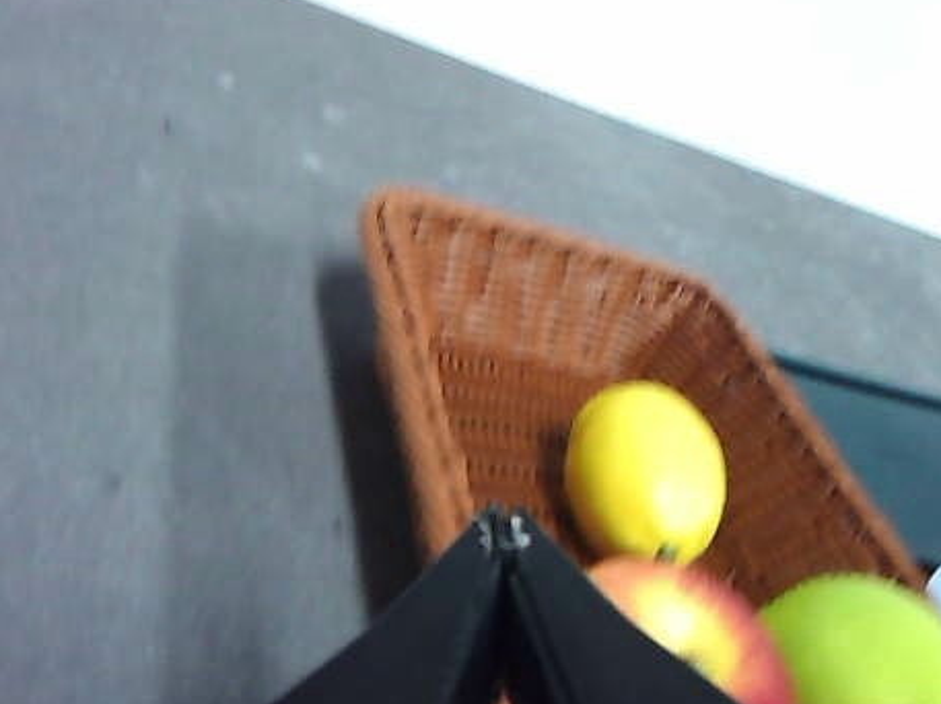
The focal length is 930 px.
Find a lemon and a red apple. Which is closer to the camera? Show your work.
Lemon: at (645, 464), depth: about 32.4 cm
Red apple: at (682, 606), depth: about 24.7 cm
Compare the depths: 24.7 < 32.4
Closer: red apple
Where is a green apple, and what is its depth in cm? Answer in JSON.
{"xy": [869, 649], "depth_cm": 26.7}
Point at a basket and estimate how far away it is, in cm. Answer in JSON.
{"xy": [513, 318], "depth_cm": 43.1}
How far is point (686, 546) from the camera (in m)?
0.32
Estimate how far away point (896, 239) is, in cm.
93.8
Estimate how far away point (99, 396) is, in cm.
31.7
